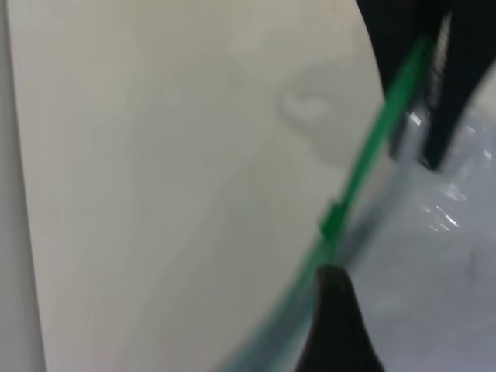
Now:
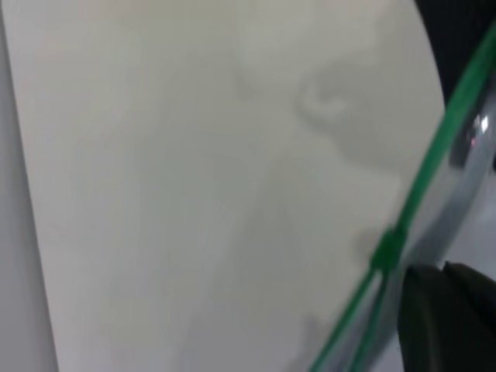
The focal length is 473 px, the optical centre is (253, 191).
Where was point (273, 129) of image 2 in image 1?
[258, 132]
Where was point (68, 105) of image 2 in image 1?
[66, 97]
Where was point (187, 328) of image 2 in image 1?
[168, 309]
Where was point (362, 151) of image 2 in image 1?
[335, 156]
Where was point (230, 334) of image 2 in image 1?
[207, 316]
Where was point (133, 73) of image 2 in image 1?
[131, 71]
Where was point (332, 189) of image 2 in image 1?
[306, 189]
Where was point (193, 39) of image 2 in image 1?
[189, 44]
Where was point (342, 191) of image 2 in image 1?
[315, 190]
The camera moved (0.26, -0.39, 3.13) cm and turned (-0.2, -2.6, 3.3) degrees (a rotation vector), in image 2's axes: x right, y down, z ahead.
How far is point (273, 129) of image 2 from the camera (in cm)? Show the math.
In image 1: (258, 132)
Lens distortion: small
With the camera's turn undone = (258, 132) rotated by (0.2, 2.6, -3.3) degrees = (276, 129)
Shift in x = 276 − 273 = 3 px, too small to triangulate
Estimated depth ≈ 29.9 cm
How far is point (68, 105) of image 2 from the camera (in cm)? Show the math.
In image 1: (66, 97)
Lens distortion: small
With the camera's turn undone = (66, 97) rotated by (0.2, 2.6, -3.3) degrees = (85, 107)
Shift in x = 85 − 68 = 17 px
Pixels from centre = 85 − 253 = -168 px
Depth = (focal length × move right − pixels from centre × move ahead) ÷ shift = (473 × 0.26 − (-168) × 3.13) ÷ 17 = (122.98 − (-525.84)) ÷ 17 = 648.82 ÷ 17 = 38.2 cm
